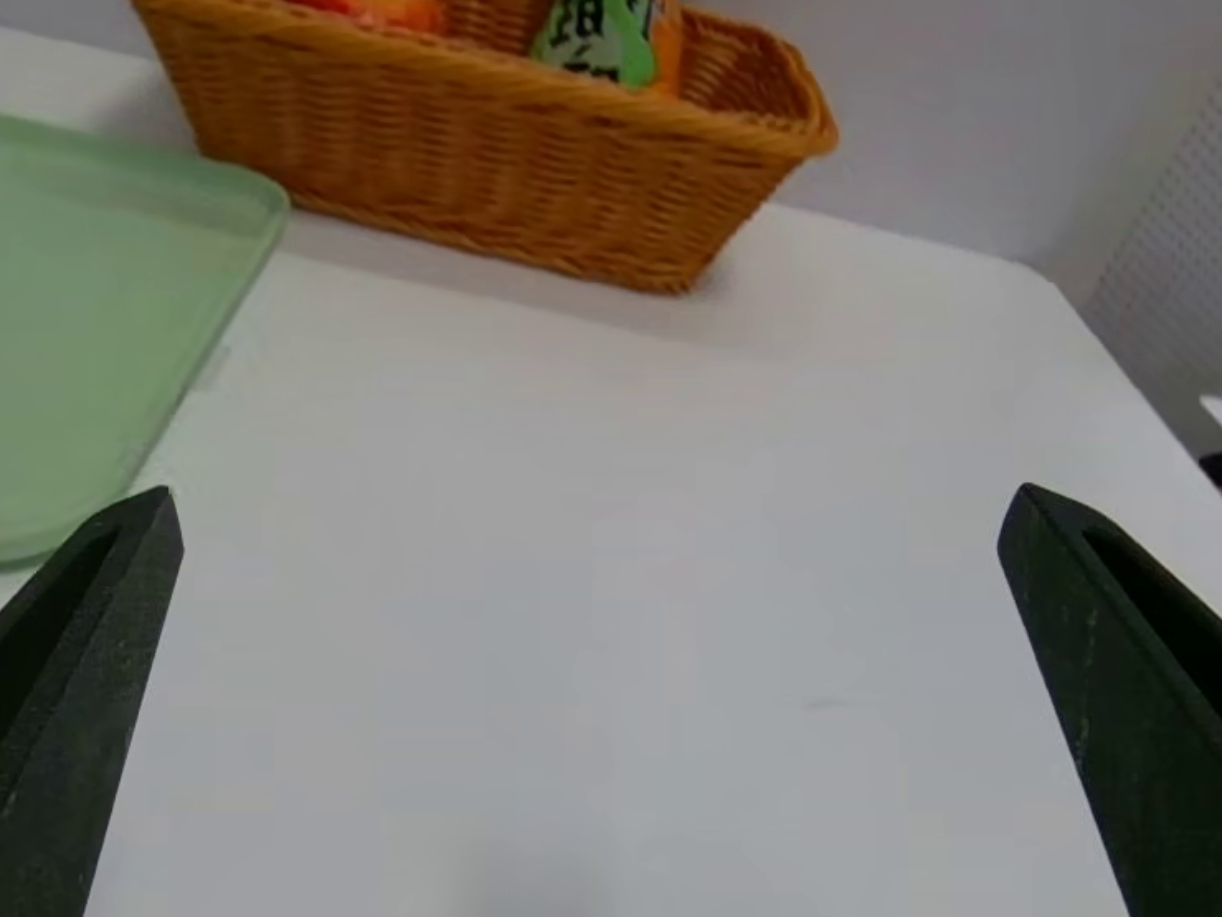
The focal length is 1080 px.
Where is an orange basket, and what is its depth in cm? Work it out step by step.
Pixel: (487, 131)
Opposite edges: (143, 22), (784, 176)
Size in the image = sqrt((784 - 143)^2 + (176 - 22)^2) = 659 px
Physical size ≈ 25.3 cm
Depth = focal length * physical size / size in the image = 1080 * 25.3 / 659 = 41.5 cm
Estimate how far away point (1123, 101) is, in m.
0.57
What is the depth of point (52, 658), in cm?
9.8
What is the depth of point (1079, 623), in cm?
11.3
